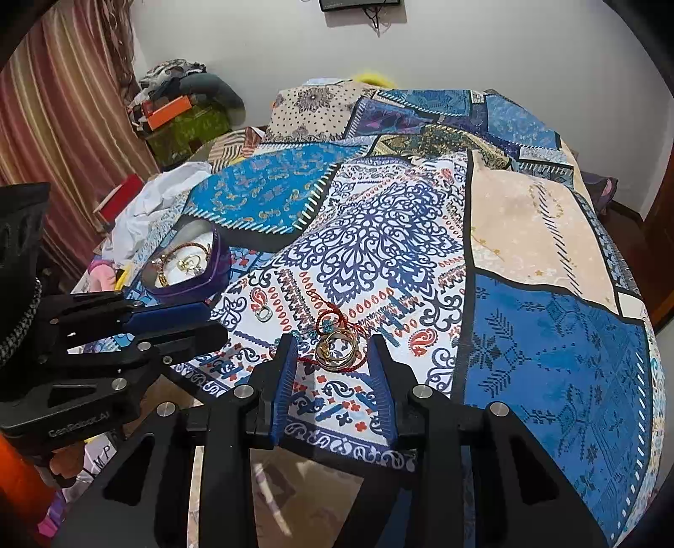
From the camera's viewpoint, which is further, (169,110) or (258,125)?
(258,125)

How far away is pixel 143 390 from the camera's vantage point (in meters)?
0.082

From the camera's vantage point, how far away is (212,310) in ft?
0.588

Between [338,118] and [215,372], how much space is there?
23.51 inches

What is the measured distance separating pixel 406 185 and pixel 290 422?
0.196 m

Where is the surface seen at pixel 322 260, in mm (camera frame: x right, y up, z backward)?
(-4, 13, -176)

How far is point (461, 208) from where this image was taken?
7.81 inches

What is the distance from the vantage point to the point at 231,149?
37.45 inches

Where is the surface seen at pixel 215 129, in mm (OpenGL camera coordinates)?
(-755, 996, -1407)

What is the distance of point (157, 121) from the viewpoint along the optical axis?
1070 millimetres

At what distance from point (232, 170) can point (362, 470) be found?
1.323 ft

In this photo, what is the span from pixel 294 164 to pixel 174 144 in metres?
1.457

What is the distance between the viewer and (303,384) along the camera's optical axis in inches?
4.98

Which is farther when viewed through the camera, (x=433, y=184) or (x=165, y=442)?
(x=433, y=184)

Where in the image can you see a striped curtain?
(55, 127)

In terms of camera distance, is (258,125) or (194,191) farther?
(258,125)

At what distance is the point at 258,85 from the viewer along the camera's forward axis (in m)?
1.275

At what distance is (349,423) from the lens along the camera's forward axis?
0.104m
